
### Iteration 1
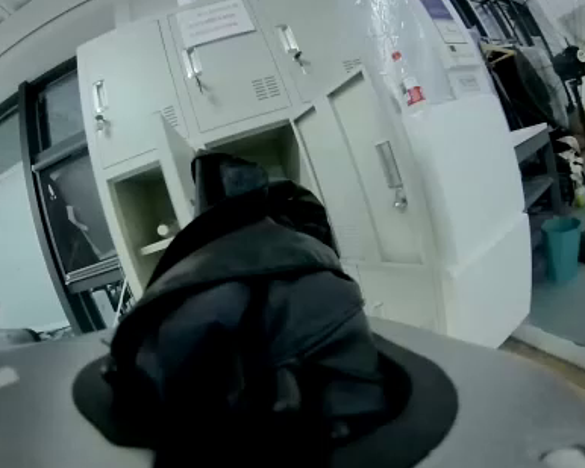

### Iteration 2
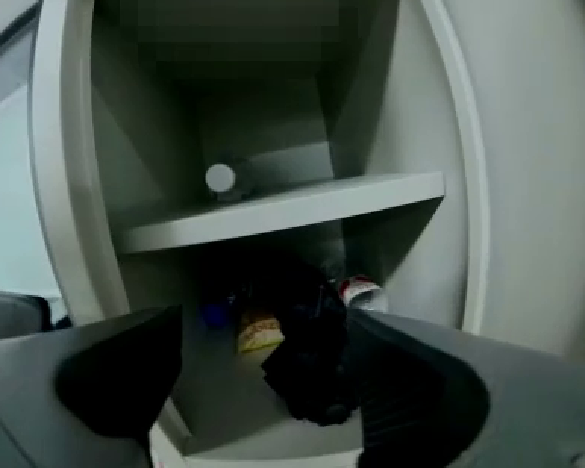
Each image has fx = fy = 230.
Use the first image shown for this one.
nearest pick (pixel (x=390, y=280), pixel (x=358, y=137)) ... pixel (x=358, y=137)
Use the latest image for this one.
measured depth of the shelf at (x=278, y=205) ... 15.9 centimeters
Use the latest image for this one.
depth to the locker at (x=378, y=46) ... 18.8 centimeters
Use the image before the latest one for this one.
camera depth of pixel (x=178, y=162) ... 31.0 centimeters
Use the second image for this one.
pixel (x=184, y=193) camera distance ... 33.2 centimeters
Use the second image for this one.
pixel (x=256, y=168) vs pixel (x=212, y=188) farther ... pixel (x=256, y=168)
